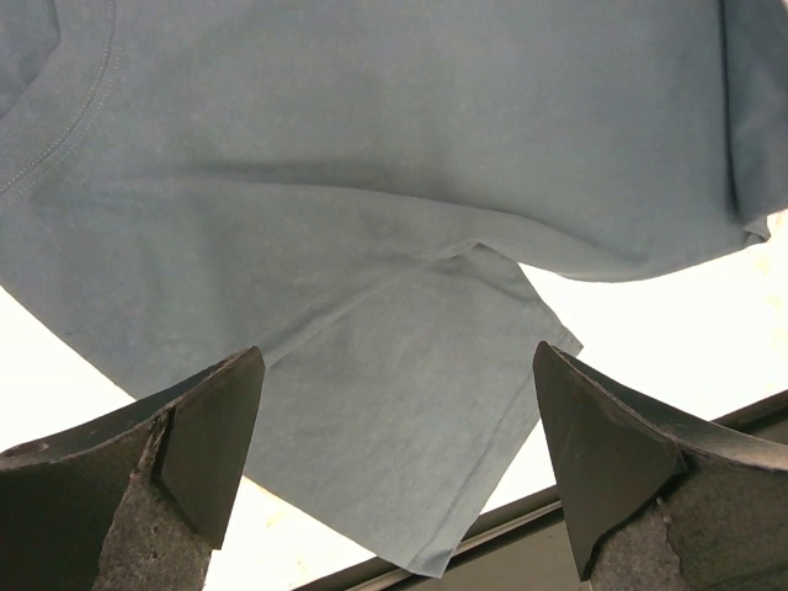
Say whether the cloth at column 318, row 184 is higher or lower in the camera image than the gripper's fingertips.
higher
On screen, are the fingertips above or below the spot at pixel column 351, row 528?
above
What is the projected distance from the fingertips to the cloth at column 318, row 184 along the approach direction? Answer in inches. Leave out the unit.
5.9
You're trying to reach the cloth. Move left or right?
left
